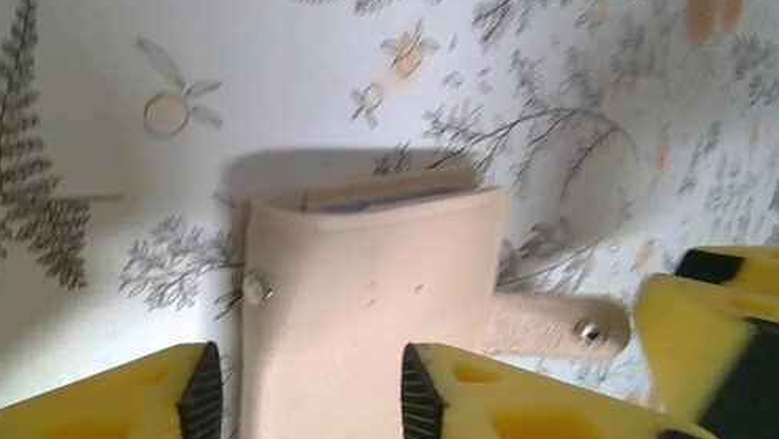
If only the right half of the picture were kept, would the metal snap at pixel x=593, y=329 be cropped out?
no
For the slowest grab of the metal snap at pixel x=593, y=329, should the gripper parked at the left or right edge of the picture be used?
left
